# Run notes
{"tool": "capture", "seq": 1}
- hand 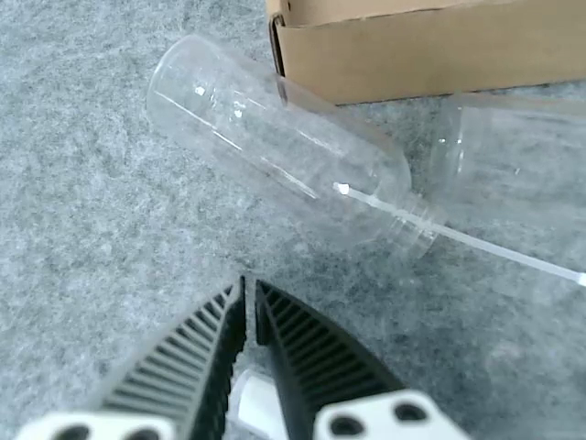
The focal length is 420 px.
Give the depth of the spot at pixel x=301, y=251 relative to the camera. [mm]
158 mm.
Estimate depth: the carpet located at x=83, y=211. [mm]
169 mm.
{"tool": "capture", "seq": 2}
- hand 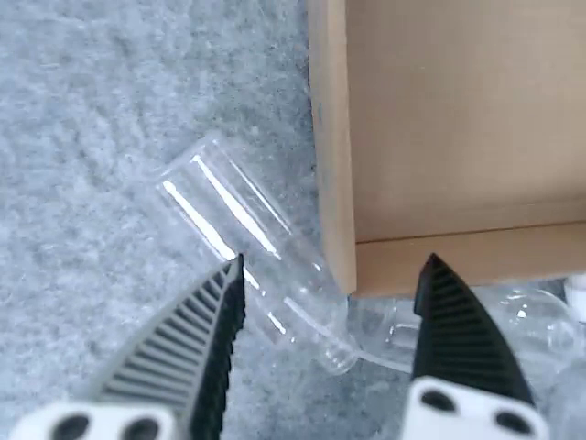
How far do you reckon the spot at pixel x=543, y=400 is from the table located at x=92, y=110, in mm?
246 mm.
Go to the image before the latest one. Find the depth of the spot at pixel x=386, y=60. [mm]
151 mm.
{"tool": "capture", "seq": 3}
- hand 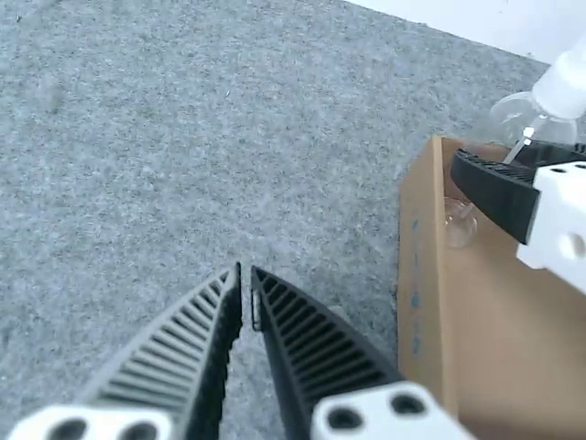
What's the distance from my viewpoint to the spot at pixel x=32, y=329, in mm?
203 mm.
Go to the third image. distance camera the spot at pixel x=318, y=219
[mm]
253 mm.
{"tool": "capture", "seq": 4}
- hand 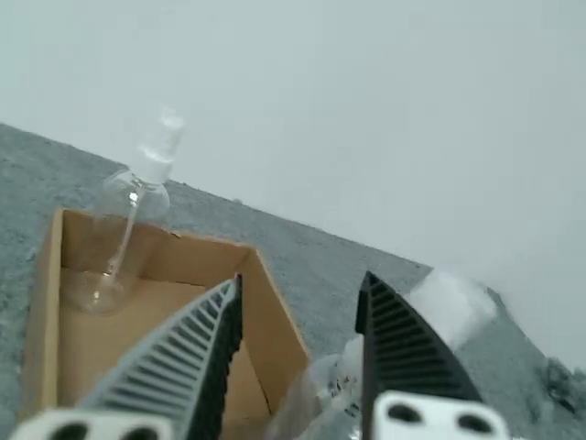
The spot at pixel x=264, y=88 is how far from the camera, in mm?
513 mm.
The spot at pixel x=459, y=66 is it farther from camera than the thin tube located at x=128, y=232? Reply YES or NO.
YES.
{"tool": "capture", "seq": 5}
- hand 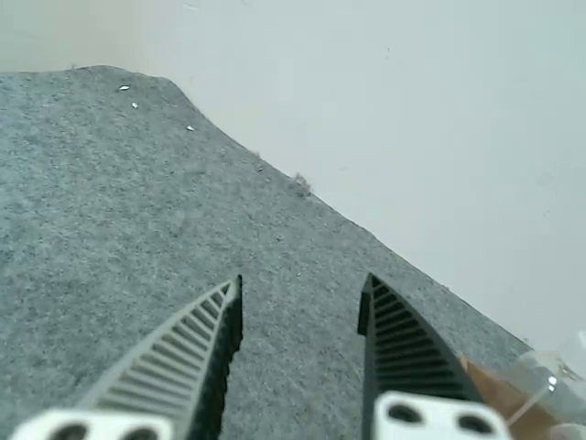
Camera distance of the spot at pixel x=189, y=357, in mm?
90 mm.
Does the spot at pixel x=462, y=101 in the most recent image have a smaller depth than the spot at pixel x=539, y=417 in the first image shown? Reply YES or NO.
NO.
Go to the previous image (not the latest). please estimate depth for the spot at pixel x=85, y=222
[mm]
306 mm.
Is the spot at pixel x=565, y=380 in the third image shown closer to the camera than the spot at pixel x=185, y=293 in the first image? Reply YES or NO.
NO.
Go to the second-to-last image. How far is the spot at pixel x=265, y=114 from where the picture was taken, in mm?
538 mm.
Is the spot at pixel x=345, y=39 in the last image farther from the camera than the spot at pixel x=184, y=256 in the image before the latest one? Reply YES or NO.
YES.
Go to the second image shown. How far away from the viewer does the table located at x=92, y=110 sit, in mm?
156 mm.
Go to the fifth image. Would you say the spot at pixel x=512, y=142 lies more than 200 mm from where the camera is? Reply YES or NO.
YES.
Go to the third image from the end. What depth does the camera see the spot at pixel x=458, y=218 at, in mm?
245 mm.
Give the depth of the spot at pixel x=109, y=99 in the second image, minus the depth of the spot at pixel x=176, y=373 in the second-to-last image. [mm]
65 mm.
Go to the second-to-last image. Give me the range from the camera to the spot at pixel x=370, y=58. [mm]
518 mm.
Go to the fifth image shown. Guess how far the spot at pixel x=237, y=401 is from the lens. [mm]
230 mm.
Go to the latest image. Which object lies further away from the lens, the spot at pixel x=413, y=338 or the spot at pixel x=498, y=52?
The spot at pixel x=498, y=52.
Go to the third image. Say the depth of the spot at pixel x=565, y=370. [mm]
227 mm.
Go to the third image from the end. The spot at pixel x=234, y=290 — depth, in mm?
122 mm.
